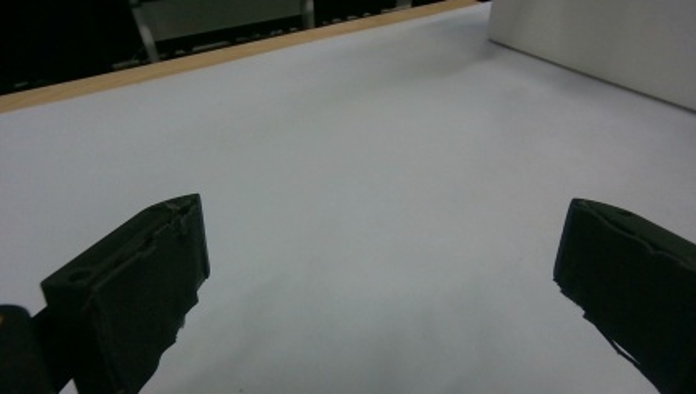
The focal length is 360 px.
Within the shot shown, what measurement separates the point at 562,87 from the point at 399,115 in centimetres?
17.9

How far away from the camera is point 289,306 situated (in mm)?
174

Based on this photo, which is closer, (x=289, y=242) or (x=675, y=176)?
(x=289, y=242)

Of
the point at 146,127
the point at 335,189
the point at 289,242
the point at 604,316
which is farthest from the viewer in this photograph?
the point at 146,127

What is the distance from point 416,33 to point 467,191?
310 millimetres

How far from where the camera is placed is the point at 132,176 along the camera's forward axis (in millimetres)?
245

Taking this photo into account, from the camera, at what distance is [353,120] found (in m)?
0.30

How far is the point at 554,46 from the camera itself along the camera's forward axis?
383 millimetres

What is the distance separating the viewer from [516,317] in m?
0.17

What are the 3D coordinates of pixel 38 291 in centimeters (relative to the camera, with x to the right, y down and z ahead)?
(-15.6, 4.7, 17.8)

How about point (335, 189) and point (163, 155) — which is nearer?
point (335, 189)

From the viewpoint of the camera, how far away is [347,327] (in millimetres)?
166

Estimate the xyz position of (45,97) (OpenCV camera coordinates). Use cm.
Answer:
(-31.0, -10.2, 36.2)

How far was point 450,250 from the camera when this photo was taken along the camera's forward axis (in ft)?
0.66

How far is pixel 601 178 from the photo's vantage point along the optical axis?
24.9cm

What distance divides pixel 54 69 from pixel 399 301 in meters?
1.89

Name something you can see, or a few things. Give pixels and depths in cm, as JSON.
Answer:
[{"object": "white bin", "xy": [606, 41], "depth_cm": 34.4}]

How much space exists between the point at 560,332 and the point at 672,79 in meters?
0.30
